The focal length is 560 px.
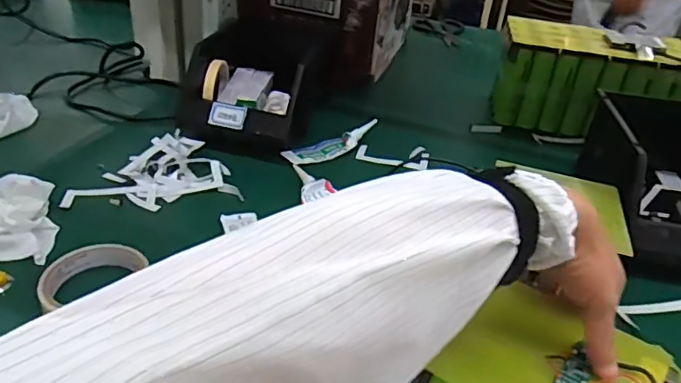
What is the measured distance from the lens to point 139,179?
2.183 feet

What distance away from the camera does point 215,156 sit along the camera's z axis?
71.8 centimetres

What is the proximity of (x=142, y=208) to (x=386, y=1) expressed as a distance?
0.53 m

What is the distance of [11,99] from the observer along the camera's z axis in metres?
0.79

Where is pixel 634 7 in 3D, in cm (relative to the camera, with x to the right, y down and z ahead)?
(71.3, -44.7, 133.7)

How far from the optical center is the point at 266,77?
0.85 meters

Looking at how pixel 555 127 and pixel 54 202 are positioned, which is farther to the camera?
pixel 555 127

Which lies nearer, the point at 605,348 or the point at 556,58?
the point at 605,348

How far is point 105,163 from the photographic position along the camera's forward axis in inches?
27.56

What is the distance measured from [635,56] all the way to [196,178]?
24.60 inches

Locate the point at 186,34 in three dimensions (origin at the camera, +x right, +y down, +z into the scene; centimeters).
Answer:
(-24.1, -24.6, 86.5)

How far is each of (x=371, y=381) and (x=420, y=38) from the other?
1.08 metres

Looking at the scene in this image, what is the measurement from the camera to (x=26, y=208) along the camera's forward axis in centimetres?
57.7

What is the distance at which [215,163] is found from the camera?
2.255ft

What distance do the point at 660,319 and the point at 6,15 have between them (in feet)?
3.98

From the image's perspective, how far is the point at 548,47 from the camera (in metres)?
0.80

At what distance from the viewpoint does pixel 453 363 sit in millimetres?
394

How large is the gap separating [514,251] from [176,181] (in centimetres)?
46.1

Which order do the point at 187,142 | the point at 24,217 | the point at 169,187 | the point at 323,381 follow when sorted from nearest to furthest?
the point at 323,381
the point at 24,217
the point at 169,187
the point at 187,142

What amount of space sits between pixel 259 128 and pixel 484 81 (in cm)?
54.7

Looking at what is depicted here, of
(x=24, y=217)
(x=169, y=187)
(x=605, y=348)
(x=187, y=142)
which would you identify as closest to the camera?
(x=605, y=348)

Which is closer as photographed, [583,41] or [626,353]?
[626,353]

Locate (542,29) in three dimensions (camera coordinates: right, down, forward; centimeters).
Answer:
(31.1, -24.9, 84.8)
